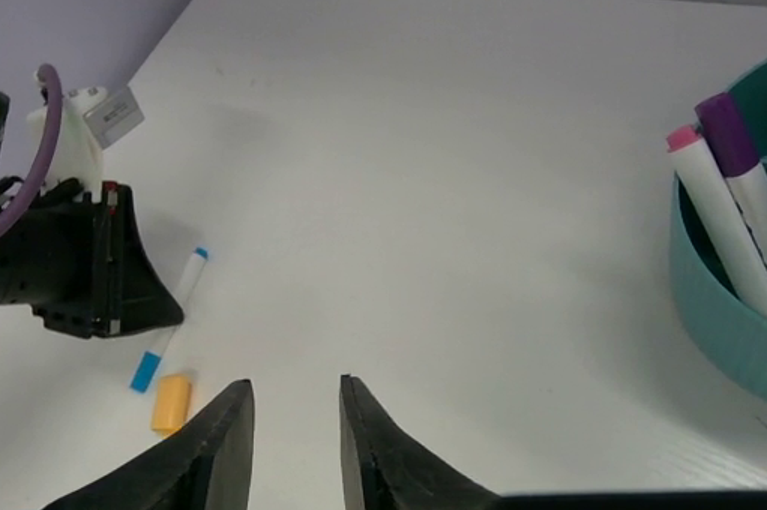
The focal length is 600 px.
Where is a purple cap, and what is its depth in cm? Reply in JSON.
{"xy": [719, 114], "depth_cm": 21.5}
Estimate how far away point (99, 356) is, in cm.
48.6
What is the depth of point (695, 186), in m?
0.229
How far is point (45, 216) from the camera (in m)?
0.334
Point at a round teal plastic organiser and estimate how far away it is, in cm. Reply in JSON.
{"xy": [745, 344], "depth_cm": 22.4}
